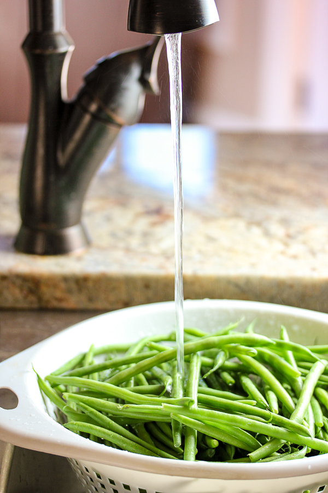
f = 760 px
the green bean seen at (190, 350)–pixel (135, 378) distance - 43 mm
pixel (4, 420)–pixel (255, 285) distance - 306 mm
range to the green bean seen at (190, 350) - 525 mm
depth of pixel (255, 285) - 684 mm
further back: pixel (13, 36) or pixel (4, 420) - Pixel (13, 36)
